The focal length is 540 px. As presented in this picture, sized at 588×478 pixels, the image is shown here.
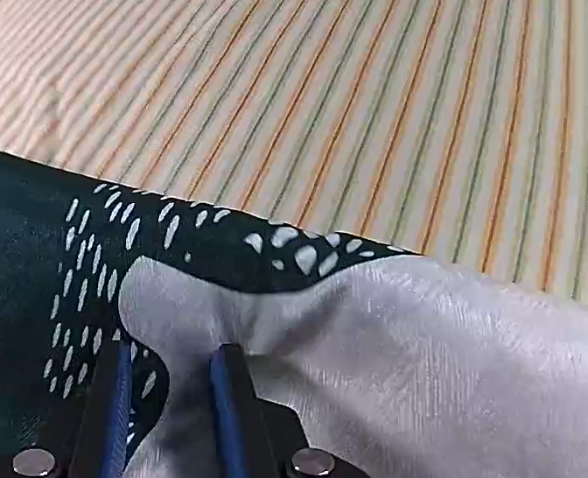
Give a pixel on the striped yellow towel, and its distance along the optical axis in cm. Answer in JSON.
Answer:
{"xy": [467, 38], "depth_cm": 19.2}

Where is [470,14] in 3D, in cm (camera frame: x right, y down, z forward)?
(7.6, -8.8, 19.9)

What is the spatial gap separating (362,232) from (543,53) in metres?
0.106

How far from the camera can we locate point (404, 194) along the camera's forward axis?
0.165 m

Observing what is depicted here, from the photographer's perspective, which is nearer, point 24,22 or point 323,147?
point 323,147

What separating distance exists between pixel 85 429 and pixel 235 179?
108mm

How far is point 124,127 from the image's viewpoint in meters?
0.195

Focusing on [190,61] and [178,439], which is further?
[190,61]

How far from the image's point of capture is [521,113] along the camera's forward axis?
0.172 metres

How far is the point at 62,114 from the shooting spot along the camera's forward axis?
0.205 meters

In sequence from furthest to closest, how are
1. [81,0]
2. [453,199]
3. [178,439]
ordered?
[81,0] > [453,199] > [178,439]

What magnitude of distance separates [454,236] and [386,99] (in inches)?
2.22

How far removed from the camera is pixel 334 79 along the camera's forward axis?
0.191m

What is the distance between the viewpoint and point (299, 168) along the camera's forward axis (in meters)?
0.174

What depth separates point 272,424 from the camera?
0.300ft

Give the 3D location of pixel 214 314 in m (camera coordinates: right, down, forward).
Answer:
(-0.018, 0.017, 0.122)

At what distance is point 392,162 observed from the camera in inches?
6.72

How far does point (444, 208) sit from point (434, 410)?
0.072 metres
